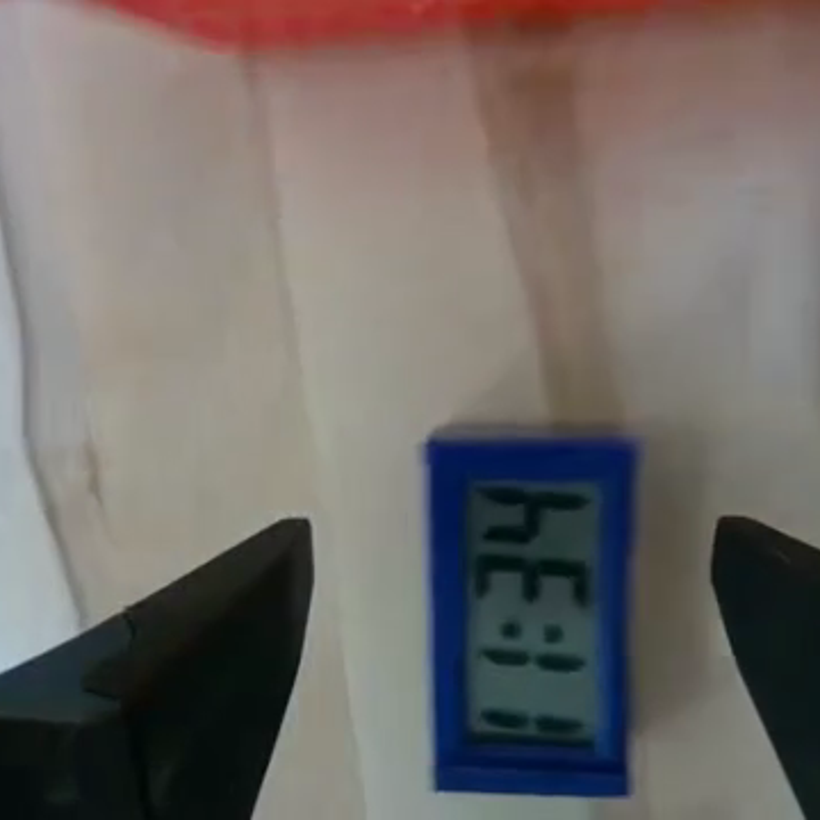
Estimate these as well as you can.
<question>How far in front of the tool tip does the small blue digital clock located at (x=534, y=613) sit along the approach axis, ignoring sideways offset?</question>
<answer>0.3 inches</answer>
